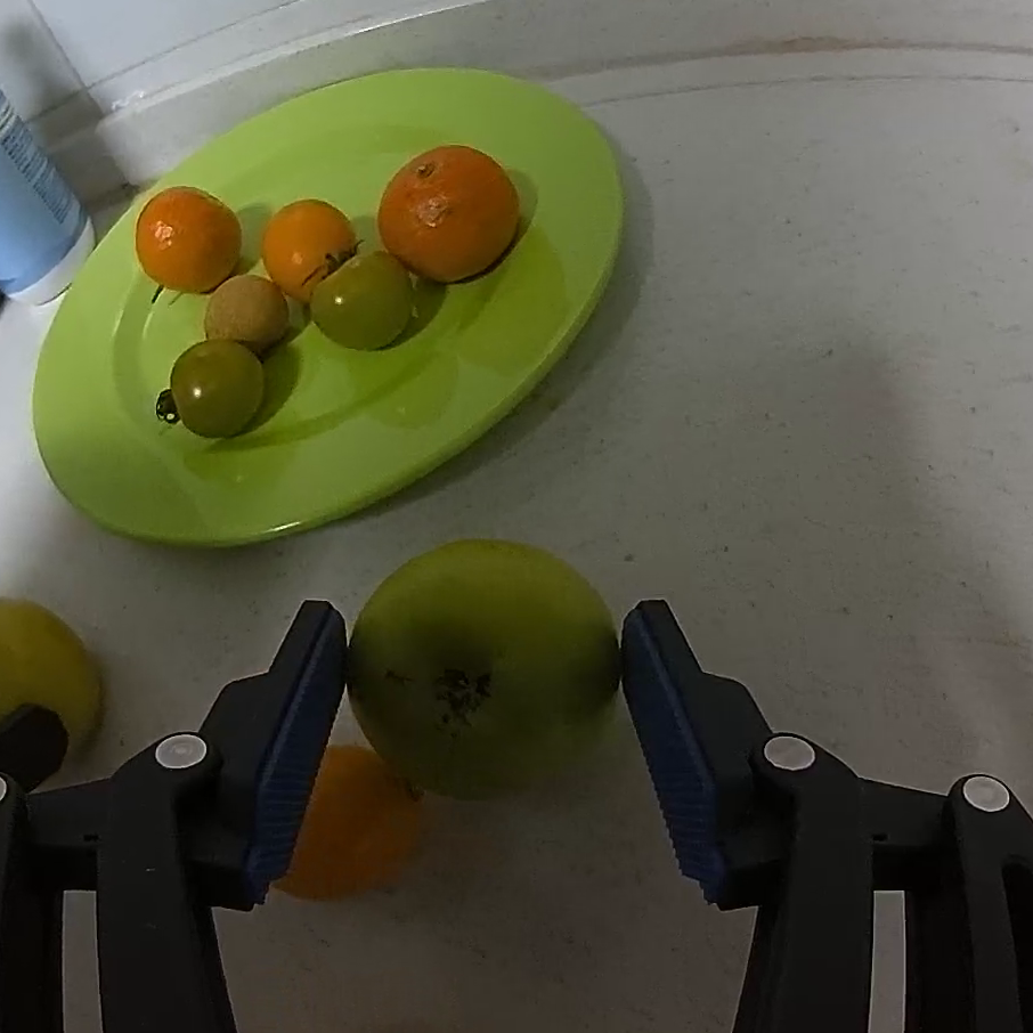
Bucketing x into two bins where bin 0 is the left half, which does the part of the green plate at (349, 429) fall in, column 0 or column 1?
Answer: column 0
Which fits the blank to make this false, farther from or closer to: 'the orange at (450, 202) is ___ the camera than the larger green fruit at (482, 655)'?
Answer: closer to
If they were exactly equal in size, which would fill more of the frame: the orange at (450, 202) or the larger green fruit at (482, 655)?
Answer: the larger green fruit
